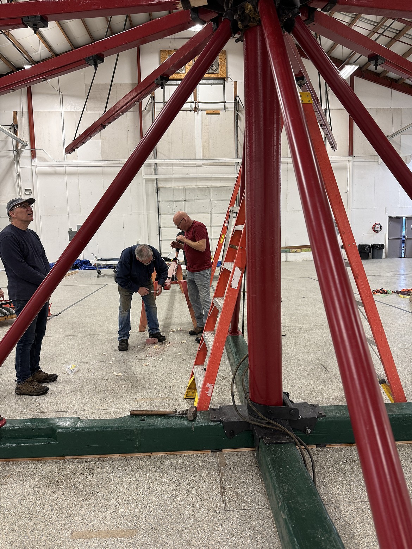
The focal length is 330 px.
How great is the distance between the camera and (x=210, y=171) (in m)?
14.7

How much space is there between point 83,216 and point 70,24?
23.2 feet

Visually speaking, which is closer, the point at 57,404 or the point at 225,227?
the point at 57,404

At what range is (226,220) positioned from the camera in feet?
18.2

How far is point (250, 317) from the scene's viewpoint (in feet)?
6.70

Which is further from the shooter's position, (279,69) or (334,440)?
(334,440)

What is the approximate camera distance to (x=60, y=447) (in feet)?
6.92

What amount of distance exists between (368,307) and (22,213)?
3.13 m

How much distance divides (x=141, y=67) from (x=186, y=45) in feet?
47.5

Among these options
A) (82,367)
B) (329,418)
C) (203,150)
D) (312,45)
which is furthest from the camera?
(203,150)

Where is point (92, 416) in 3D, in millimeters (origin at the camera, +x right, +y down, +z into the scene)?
(-941, 1176, 2711)

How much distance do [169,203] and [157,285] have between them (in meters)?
10.3

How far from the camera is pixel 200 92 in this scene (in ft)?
47.1

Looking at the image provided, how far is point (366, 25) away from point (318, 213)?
14858mm

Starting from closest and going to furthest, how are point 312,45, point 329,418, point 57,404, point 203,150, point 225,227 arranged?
point 312,45 → point 329,418 → point 57,404 → point 225,227 → point 203,150

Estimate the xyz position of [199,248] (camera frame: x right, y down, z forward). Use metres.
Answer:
(-0.09, -0.36, 4.48)

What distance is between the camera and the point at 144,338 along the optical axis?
188 inches

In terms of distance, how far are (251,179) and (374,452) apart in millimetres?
1504

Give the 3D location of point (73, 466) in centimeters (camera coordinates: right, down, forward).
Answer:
(-86, 124, 212)

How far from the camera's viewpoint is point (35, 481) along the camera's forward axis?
78.5 inches

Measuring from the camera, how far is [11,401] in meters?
3.02

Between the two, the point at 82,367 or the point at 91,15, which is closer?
the point at 91,15

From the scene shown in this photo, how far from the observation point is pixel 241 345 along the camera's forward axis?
3.50m
